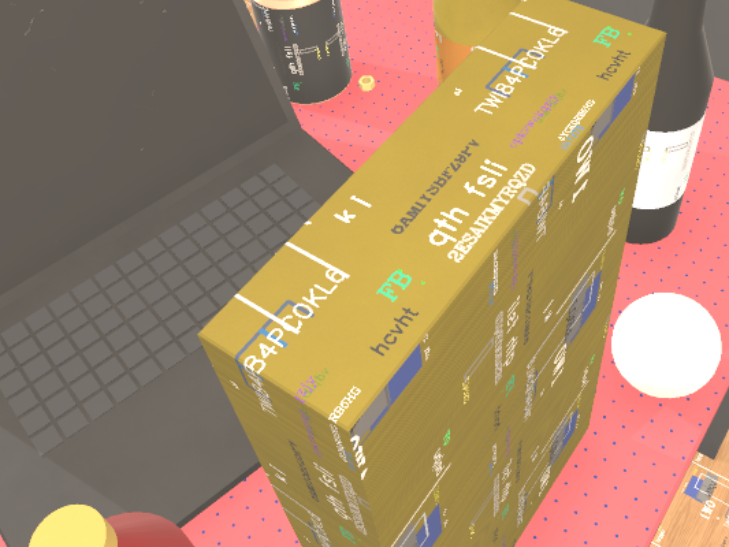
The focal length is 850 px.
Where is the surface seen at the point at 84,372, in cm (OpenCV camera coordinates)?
(-19.4, 6.9, 60.3)

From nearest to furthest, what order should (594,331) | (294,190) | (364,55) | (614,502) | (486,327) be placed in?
(486,327), (594,331), (614,502), (294,190), (364,55)

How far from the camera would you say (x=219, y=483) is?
21.33 inches

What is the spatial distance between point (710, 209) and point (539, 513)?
0.278 metres

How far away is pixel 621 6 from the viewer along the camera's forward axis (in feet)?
2.920

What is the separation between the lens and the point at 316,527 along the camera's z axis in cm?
33.2

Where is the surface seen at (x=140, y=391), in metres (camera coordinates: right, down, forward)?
(-0.152, 0.080, 0.589)

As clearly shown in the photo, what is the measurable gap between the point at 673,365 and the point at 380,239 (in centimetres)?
31.5

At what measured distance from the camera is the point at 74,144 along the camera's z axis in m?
0.638

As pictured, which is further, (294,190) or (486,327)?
(294,190)

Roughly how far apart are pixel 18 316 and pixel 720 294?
0.508m

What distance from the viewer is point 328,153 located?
0.706m

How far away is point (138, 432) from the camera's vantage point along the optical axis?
22.45 inches

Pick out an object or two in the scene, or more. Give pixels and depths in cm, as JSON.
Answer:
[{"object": "ball", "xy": [666, 345], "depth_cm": 50.7}, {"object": "laptop", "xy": [60, 207], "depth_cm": 64.7}, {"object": "bottle", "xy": [676, 82], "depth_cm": 51.1}, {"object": "can", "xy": [302, 26], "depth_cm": 69.1}]

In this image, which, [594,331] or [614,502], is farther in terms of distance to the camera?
[614,502]

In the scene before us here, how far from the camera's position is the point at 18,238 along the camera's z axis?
2.092 feet

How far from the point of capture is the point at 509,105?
285mm
